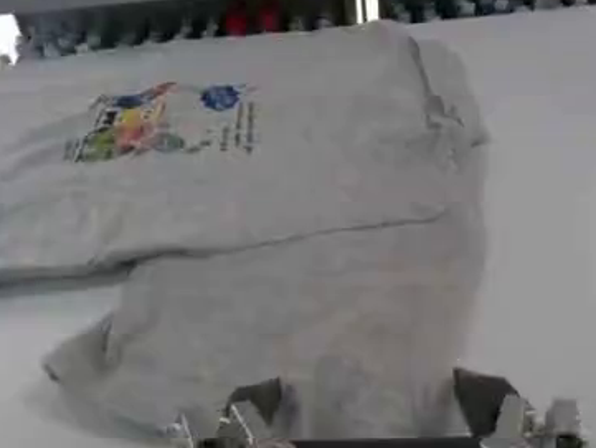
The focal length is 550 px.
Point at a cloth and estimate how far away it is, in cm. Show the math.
Pixel: (331, 311)
Opposite edges: (122, 293), (473, 293)
Size in pixels = 473 − 122 = 351 px
Actual size ≈ 18.2 cm
Depth = focal length × actual size ÷ size in pixels = 550 × 18.2 ÷ 351 = 28.5 cm
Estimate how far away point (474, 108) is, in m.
0.43
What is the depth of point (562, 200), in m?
0.33
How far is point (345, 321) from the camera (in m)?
0.26
